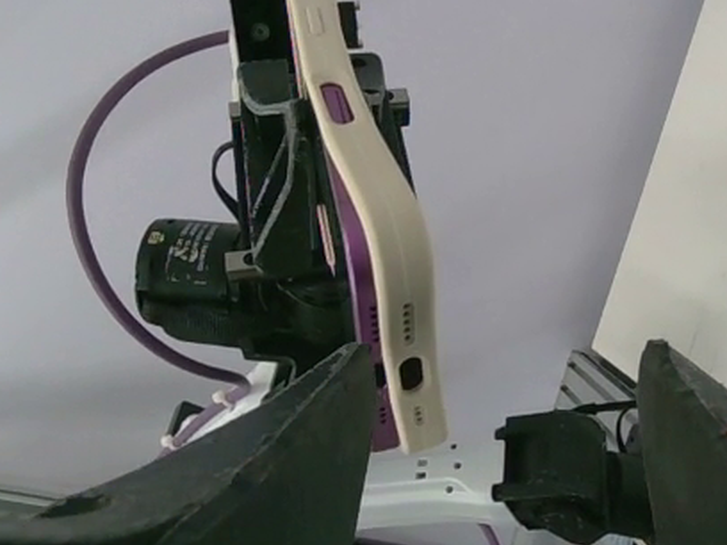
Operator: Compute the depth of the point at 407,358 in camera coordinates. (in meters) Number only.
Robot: 0.168
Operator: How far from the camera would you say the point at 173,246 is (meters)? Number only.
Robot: 0.408
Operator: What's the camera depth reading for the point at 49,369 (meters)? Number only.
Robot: 0.848
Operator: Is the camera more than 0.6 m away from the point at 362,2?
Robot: yes
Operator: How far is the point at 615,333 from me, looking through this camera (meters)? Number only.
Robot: 0.778
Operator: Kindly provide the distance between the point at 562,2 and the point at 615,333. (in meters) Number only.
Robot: 0.365
